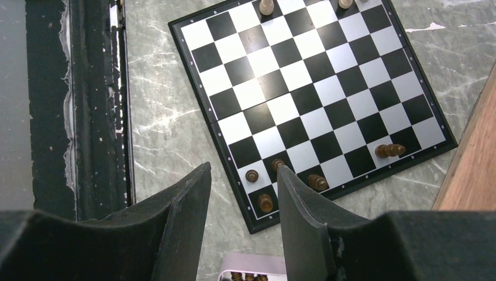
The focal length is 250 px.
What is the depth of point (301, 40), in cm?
32.1
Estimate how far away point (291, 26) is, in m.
0.322
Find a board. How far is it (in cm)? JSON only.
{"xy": [312, 89], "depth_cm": 31.6}
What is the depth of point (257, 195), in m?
0.305
